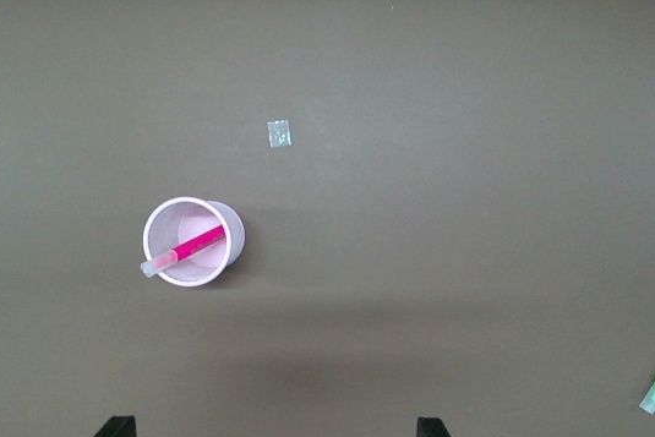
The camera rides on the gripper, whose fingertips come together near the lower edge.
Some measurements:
Say whether the pink marker is left of the gripper.

yes

how far forward along the gripper's axis is the pink marker relative to the finger tips
A rough figure will do.

32 centimeters

In the wrist cam view, is the pink marker up or down from where the gripper points, and by how much? A rough figure will do.

2 centimeters up

